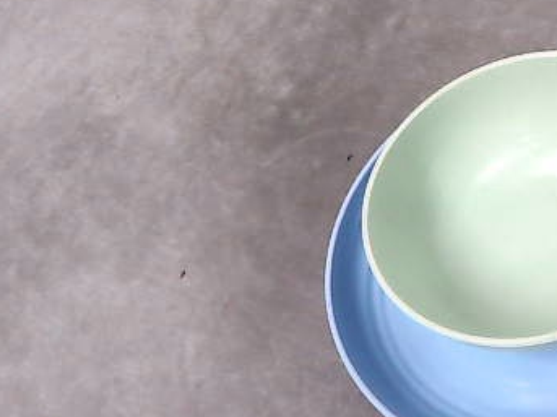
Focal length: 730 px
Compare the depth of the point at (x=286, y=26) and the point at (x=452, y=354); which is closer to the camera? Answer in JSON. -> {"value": "point at (x=452, y=354)"}
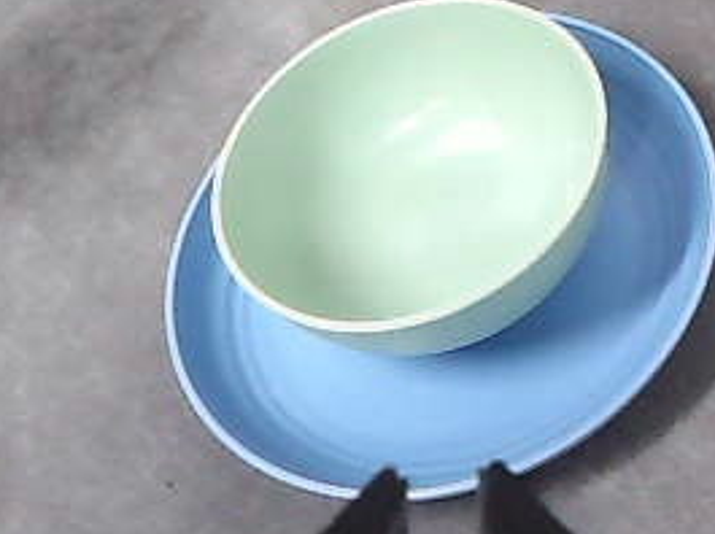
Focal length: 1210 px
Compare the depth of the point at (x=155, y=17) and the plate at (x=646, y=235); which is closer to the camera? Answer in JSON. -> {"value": "plate at (x=646, y=235)"}
